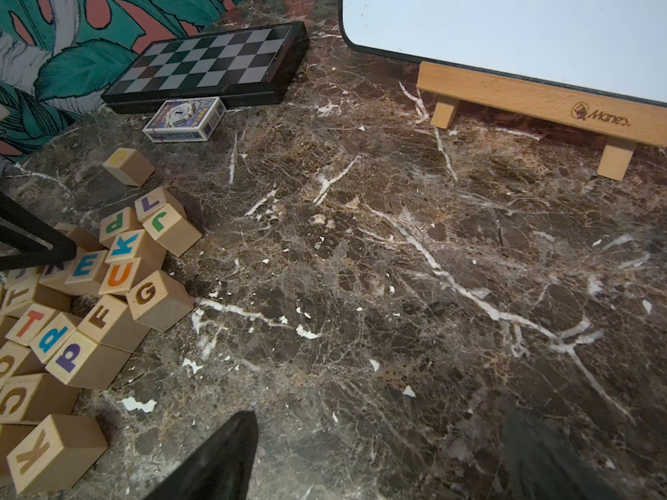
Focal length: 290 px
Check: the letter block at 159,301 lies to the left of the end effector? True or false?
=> True
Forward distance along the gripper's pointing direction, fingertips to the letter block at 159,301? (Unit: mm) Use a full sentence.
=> For the fingertips to be even with the letter block at 159,301, the arm must advance 121 mm.
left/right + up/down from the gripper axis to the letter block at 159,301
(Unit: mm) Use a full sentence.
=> To center the letter block at 159,301 on the tool axis, the gripper moves 169 mm to the left and 36 mm down.
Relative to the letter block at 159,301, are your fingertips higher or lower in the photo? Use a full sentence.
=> The fingertips are lower in the photo.
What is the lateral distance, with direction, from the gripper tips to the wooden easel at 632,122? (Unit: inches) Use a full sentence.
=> Compared with the fingertips, the wooden easel at 632,122 sits off to the side by 7 in to the right.
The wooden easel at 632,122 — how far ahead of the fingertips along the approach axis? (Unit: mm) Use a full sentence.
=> The fingertips would draw even with the wooden easel at 632,122 after a forward move of 160 mm.
